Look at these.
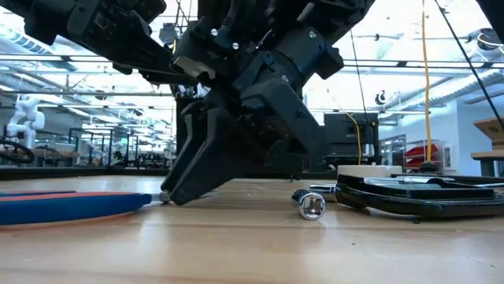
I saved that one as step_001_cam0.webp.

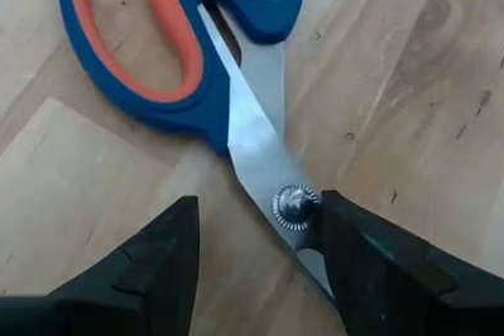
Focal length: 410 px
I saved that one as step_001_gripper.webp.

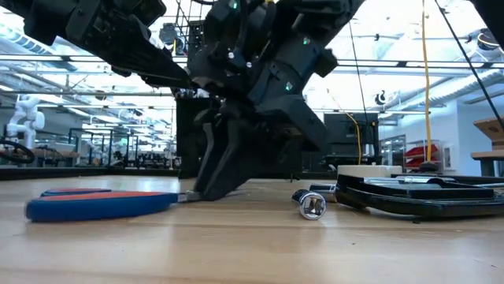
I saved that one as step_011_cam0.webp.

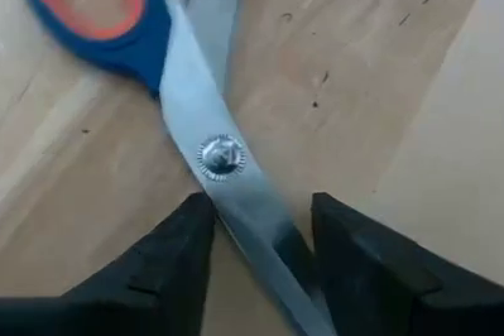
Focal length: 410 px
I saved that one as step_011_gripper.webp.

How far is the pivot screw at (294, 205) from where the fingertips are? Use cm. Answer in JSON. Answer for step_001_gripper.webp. {"estimate_cm": 2.6}
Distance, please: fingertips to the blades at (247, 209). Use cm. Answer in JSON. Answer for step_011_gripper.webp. {"estimate_cm": 0.6}
